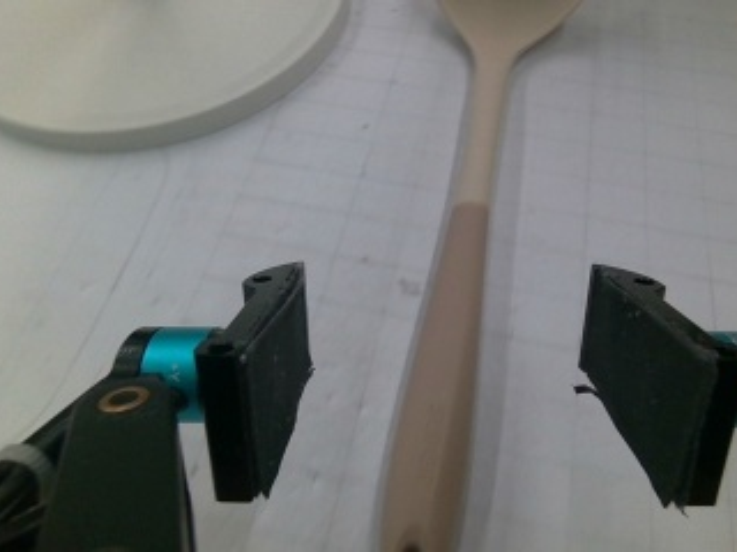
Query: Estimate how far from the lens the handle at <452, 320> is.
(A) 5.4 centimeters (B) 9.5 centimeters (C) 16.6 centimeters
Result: C
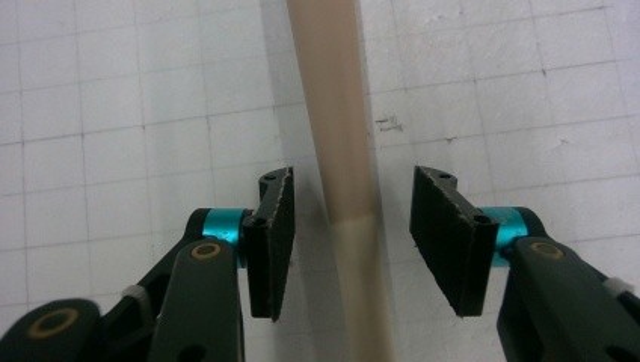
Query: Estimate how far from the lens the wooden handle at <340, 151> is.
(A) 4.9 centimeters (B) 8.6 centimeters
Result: B
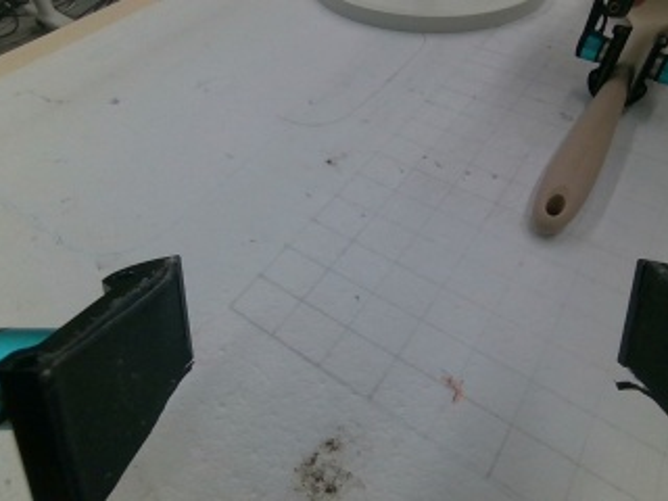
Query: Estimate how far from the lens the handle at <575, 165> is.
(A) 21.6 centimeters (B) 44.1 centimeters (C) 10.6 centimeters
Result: A
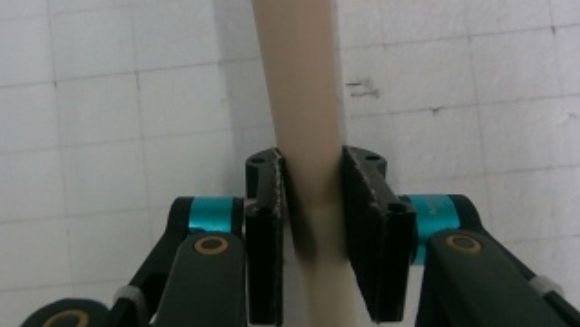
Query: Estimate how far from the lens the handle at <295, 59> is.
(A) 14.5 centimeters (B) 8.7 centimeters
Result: B
